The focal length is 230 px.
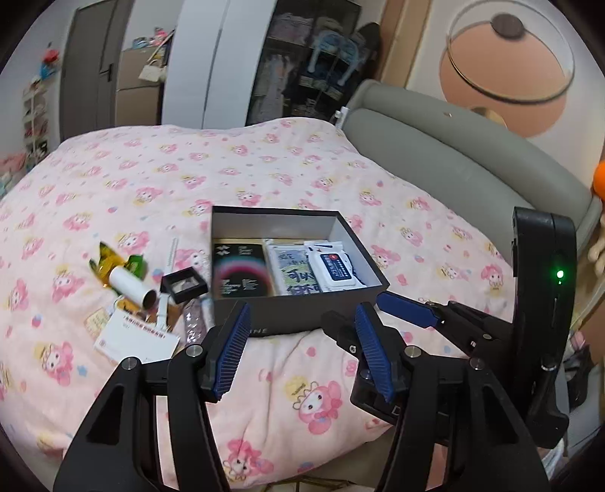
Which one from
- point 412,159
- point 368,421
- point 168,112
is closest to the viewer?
point 368,421

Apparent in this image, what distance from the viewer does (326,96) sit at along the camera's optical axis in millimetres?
1887

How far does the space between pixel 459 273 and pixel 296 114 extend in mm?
2015

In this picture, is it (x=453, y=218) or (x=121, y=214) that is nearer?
(x=121, y=214)

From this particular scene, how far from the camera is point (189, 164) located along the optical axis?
0.76 m

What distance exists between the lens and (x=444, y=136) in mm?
825

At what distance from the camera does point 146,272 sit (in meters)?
0.39

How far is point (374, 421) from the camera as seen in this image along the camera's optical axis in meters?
0.27

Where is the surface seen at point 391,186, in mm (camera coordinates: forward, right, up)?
(814, 342, 228)

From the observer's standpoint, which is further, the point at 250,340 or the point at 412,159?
the point at 412,159

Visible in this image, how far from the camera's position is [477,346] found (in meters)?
0.11

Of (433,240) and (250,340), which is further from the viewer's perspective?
(433,240)

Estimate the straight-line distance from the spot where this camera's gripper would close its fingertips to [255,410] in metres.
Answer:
0.25

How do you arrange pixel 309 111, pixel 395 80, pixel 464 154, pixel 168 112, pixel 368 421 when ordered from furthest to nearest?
1. pixel 309 111
2. pixel 168 112
3. pixel 395 80
4. pixel 464 154
5. pixel 368 421

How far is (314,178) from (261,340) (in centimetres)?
65.9

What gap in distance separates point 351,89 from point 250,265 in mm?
2204

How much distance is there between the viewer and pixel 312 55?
1.58 meters

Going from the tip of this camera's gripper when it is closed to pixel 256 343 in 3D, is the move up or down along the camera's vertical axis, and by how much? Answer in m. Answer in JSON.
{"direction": "down", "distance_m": 0.123}

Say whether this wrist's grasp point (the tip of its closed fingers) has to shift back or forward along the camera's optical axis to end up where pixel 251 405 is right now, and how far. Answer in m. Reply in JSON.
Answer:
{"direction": "forward", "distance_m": 0.139}

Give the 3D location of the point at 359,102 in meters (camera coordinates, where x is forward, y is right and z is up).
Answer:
(1.333, 0.404, 0.984)

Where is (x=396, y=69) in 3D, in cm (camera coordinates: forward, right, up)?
(115.0, 65.6, 122.2)

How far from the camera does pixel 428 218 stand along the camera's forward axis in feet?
2.29

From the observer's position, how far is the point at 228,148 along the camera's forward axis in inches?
37.08

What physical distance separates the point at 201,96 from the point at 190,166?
1.32 m

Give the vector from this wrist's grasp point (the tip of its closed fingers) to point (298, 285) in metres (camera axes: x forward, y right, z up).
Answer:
(0.306, -0.004, -0.037)

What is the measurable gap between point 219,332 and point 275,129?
1.23 meters

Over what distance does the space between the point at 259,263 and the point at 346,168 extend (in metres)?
0.61
